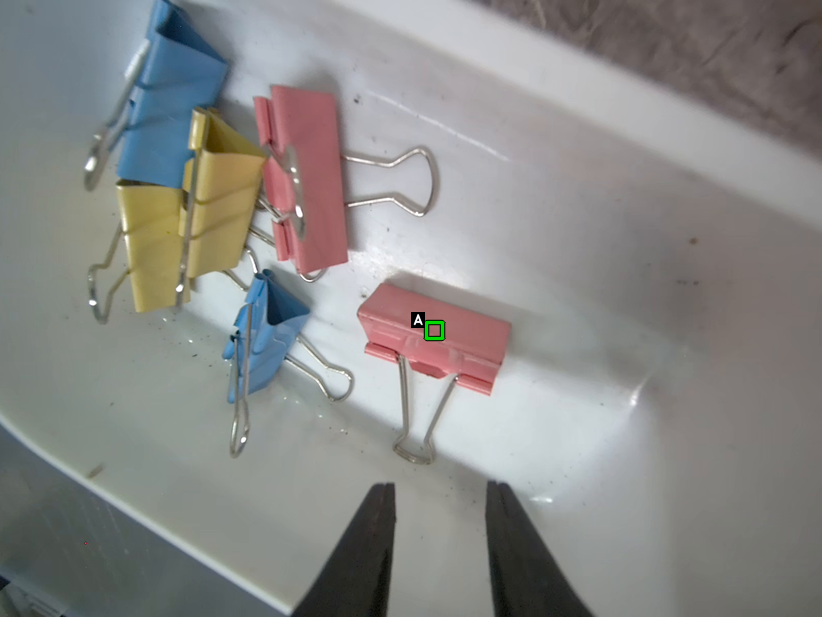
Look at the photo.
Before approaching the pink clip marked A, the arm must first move 0 inches to the left and 1 inch up.
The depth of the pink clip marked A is 5 inches.
